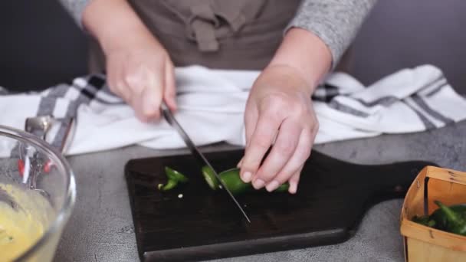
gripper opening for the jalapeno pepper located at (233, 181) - 0.03 m
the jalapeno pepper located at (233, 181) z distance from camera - 0.91 m
